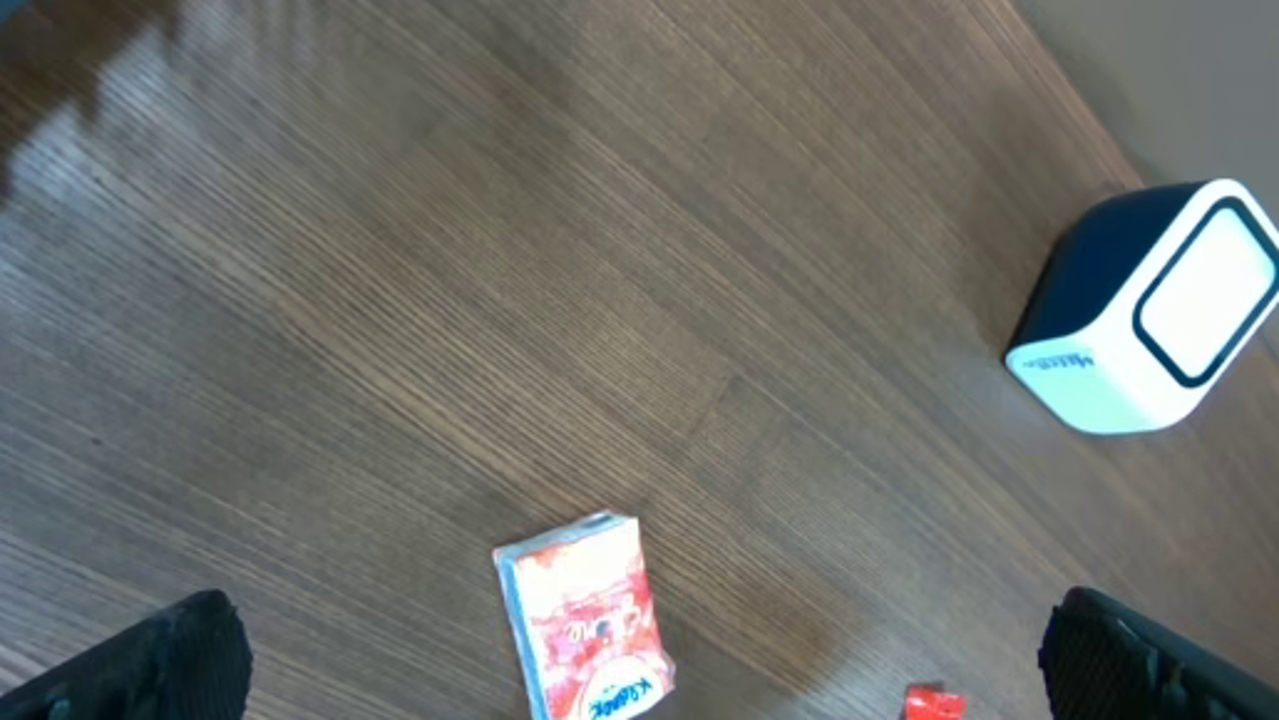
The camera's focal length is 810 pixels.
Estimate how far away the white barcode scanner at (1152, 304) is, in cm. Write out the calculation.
Real span: about 10.6 cm
Edges: (1076, 224), (1218, 373)
Span in the image = sqrt((1218 - 1076)^2 + (373 - 224)^2) = 206 px
Distance from the camera = focal length * real span / span in the image = 810 * 10.6 / 206 = 41.7 cm
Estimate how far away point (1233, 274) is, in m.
0.404
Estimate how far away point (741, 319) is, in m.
0.365
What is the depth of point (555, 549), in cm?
29.2
